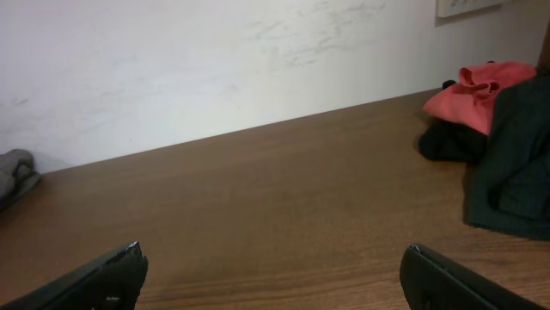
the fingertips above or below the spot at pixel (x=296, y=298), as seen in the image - Above.
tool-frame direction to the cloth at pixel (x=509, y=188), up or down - Down.
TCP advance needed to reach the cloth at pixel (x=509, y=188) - 18.0 cm.
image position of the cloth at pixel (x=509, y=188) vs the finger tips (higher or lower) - Higher.
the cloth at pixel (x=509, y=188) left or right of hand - Right.
